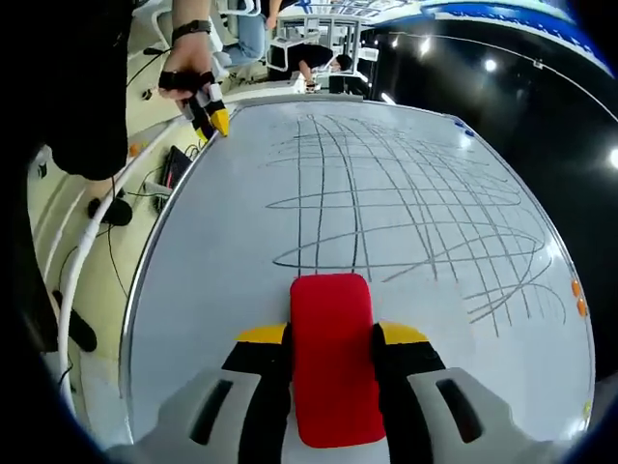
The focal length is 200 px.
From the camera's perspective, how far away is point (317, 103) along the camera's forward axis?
1.313ft

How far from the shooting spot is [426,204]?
0.20 m

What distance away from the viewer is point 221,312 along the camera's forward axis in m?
0.13

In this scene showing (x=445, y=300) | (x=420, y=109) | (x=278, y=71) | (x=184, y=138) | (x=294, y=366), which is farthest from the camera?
(x=278, y=71)

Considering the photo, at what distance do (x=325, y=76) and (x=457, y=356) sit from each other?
17.119 ft

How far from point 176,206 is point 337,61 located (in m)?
2.44

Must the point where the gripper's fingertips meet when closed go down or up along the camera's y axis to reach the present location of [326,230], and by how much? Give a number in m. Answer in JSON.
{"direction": "up", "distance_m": 0.060}

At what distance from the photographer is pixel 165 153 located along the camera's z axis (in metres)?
0.91

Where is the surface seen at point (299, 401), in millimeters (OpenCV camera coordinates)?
(-15, 91, 84)

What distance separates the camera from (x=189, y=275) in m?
0.14

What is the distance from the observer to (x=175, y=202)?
0.646 ft

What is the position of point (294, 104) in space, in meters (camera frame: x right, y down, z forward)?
(-0.075, -0.301, 0.396)

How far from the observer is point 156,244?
16.2 cm

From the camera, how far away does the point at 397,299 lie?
14.0 cm

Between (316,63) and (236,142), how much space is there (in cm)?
218.9

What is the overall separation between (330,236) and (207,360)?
0.14m

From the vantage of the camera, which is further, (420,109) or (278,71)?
(278,71)

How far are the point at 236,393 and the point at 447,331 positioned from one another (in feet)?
0.47

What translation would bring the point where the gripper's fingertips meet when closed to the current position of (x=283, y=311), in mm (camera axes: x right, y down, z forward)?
(-42, -2, 5)

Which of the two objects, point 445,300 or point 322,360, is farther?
point 445,300

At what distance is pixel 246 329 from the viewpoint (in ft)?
0.41

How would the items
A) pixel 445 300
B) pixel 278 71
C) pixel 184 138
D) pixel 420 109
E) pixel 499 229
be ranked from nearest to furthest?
pixel 445 300, pixel 499 229, pixel 420 109, pixel 184 138, pixel 278 71

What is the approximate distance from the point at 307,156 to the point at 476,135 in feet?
1.45

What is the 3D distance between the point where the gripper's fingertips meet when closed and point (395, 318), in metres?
0.04

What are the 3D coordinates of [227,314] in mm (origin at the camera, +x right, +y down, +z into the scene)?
(-73, 58, 128)

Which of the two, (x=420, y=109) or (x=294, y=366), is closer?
(x=294, y=366)

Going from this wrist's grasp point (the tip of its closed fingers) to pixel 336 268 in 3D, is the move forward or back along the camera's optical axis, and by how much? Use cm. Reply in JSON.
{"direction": "forward", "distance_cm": 2.8}
